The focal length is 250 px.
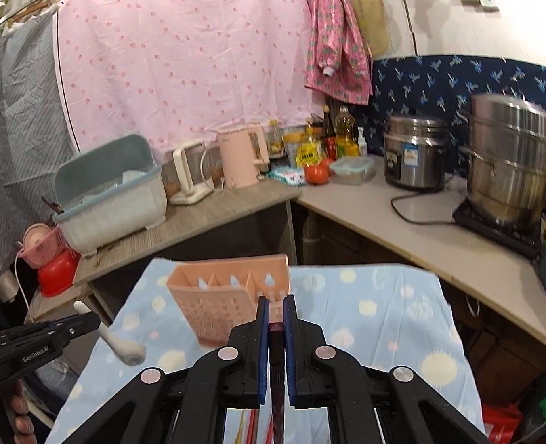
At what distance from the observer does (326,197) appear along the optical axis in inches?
33.03

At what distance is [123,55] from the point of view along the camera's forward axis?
677 millimetres

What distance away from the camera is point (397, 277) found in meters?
0.456

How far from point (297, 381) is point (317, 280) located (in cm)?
44.8

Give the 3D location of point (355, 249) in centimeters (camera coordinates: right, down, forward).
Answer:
(29.7, 9.5, 87.0)

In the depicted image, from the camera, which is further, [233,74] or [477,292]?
[233,74]

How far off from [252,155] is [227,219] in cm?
32.0

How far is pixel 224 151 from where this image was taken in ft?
3.068

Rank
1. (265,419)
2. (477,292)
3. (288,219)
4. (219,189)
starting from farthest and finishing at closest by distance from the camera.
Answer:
(219,189) > (288,219) > (477,292) > (265,419)

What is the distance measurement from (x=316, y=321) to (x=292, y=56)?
1.216m

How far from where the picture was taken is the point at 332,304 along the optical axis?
440mm

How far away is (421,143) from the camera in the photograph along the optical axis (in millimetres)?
689

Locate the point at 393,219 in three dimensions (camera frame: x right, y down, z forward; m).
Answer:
(0.338, -0.011, 0.645)

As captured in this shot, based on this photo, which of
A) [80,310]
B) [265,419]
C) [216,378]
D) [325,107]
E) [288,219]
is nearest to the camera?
[216,378]

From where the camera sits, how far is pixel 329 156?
1.165 meters

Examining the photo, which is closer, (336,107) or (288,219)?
(288,219)

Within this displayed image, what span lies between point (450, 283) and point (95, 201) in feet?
3.107

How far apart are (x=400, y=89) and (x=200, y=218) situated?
100.6 centimetres

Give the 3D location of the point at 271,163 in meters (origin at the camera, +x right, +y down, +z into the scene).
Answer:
(-0.005, -0.262, 1.107)

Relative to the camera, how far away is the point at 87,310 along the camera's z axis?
19.2 cm

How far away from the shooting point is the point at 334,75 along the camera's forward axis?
1057mm

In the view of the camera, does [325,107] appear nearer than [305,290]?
No

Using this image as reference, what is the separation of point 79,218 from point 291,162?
34.77 inches
